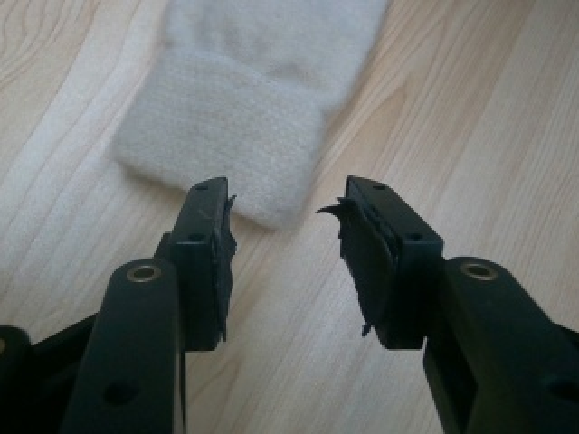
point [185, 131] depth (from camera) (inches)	6.1
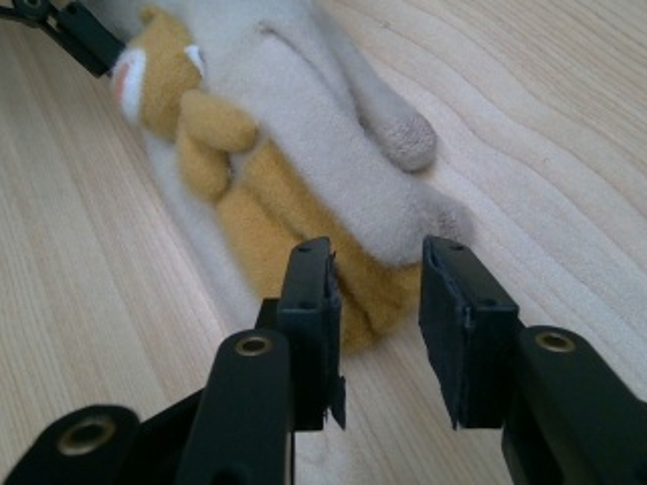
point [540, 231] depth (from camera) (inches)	5.7
